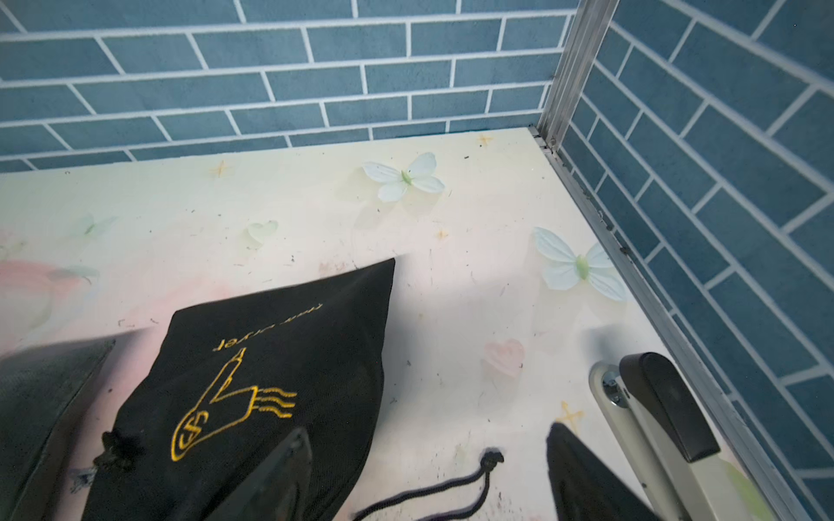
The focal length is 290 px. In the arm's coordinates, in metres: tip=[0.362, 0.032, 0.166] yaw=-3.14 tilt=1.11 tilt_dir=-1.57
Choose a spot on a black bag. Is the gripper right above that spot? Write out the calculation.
Black bag: pixel (267, 362)
Spot straight below the gripper: (419, 476)
Offset right in the image: about -0.097 m
Offset up in the image: about 0.049 m
Image right, in the arm's axes = (cos(yaw), sin(yaw)) = (cos(-3.14), sin(-3.14)) = (-1.000, -0.002)
Image up, in the arm's axes = (-sin(yaw), cos(yaw)) = (0.002, -1.000)
Move = offset right * image right + offset up * image up = -0.097 * (-1.000, -0.002) + 0.049 * (0.002, -1.000) = (0.097, -0.049) m
Target = tip + move = (0.362, 0.032) + (0.097, -0.049) = (0.459, -0.017) m
Length of the move = sqrt(0.097^2 + (-0.049)^2) = 0.109 m
Lined up (within 0.02 m)? 0.109 >= 0.02, so no
